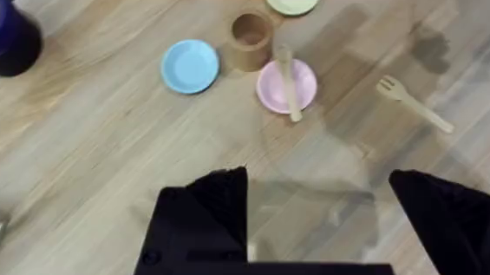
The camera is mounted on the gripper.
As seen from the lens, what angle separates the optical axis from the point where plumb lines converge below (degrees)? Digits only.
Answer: 14
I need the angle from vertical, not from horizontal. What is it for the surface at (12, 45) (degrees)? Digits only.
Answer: 3
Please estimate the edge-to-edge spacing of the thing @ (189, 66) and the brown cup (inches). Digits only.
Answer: 0.5
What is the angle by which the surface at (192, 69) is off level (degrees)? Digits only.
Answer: 1
